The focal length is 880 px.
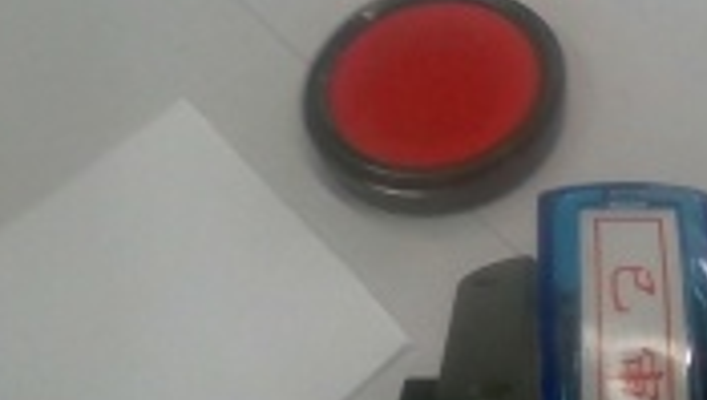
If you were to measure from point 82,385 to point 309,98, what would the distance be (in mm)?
90

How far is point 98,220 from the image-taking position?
25.3cm

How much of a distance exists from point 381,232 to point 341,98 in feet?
0.123

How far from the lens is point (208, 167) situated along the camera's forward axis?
253 millimetres

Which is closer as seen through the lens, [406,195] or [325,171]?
[406,195]

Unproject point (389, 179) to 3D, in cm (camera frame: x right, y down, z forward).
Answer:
(1.0, -0.5, 21.9)

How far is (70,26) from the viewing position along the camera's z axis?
298 millimetres

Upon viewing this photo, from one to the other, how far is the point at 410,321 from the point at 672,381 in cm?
13.6

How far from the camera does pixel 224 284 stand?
0.231m

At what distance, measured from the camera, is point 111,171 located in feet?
0.857

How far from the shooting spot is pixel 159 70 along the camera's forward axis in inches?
10.94

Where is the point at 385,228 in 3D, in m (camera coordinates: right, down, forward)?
(0.009, 0.007, 0.227)

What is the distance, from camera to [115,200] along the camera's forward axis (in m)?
0.255

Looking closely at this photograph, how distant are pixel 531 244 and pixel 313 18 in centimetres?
10.4

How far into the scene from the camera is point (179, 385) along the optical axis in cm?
21.9

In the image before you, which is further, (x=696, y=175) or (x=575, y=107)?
(x=575, y=107)

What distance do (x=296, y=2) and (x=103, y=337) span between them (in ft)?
0.375

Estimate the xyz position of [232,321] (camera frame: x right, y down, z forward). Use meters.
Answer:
(-0.028, 0.030, 0.224)

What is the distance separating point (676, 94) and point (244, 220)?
11.8 centimetres

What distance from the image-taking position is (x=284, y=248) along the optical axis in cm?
23.2
